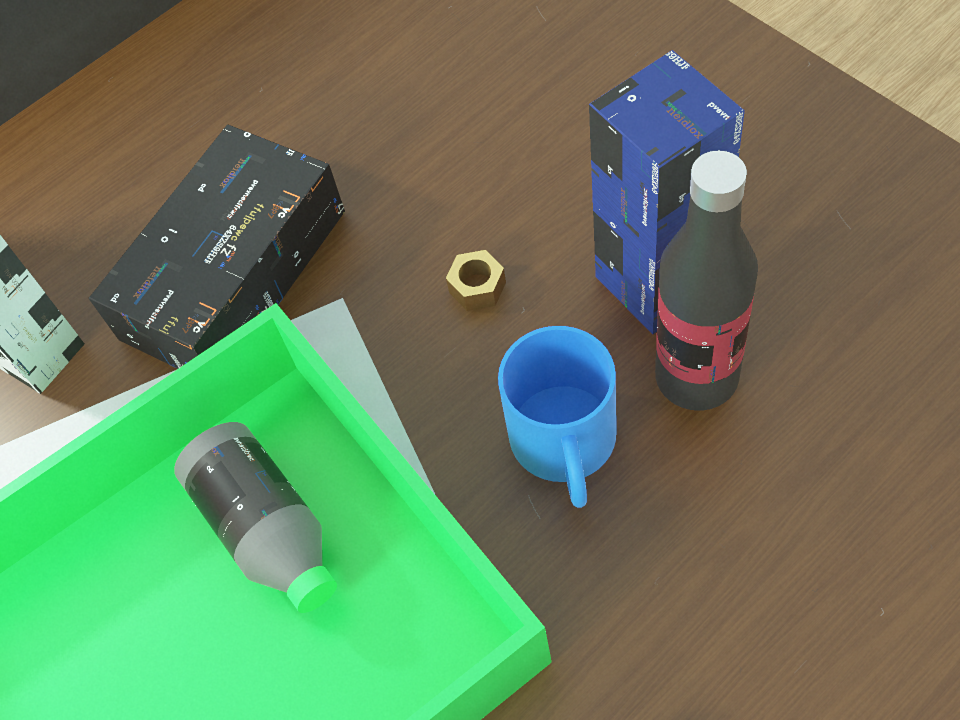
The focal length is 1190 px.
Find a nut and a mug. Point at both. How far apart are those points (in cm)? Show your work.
Nut: at (474, 267), depth ≈ 91.4 cm
Mug: at (560, 394), depth ≈ 85.8 cm
Offset across the image ≈ 11.4 cm
Depth offset = 91.4 - 85.8 = 5.6 cm
Total distance = √(offset across the image² + depth offset²) = √(11.4² + 5.6²) = 12.7 cm
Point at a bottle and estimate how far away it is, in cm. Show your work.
Pixel: (256, 513)
Edge pixels: (197, 436), (322, 603)
Apparent span = √((322 - 197)² + (603 - 436)²) = 209 px
True span ≈ 14.1 cm
Depth = focal length · true span / apparent span = 1190 · 14.1 / 209 = 80.3 cm
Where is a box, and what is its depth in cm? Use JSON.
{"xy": [651, 171], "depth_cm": 72.2}
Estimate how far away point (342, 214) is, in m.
0.962
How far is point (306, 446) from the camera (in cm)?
86.0
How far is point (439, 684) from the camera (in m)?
0.765
